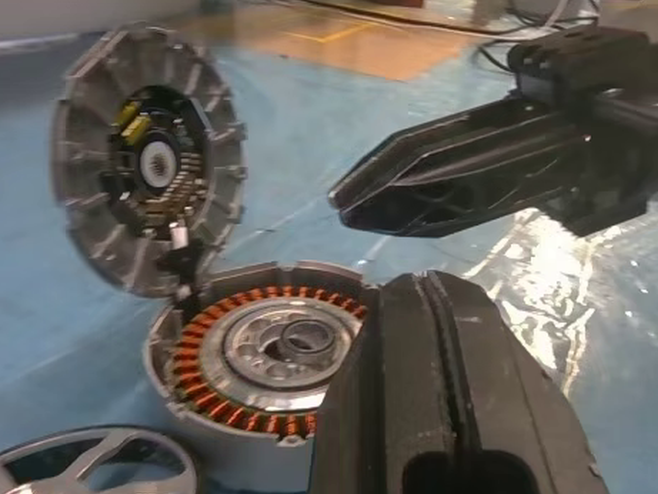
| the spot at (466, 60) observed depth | 0.750 meters. |
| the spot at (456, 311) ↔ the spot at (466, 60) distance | 0.738 meters. |
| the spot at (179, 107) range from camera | 0.208 meters. |
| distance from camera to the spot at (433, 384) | 0.067 meters. |
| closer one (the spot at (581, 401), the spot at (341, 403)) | The spot at (341, 403). |
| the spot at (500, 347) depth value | 0.073 meters. |
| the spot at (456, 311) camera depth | 0.080 meters. |
